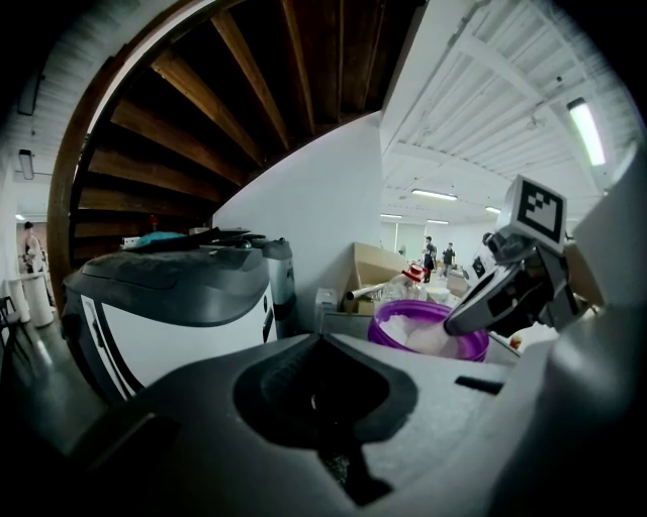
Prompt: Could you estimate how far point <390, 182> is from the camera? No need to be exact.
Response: It's roughly 321 cm from the lens.

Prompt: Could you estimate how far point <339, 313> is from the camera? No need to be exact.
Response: It's roughly 52 cm from the lens.

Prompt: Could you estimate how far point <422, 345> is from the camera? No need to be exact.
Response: It's roughly 15 cm from the lens.

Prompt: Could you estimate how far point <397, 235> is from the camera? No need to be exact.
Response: It's roughly 506 cm from the lens.

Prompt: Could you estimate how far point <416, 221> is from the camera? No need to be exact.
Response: It's roughly 493 cm from the lens.

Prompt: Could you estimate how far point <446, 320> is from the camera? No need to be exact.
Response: It's roughly 14 cm from the lens.

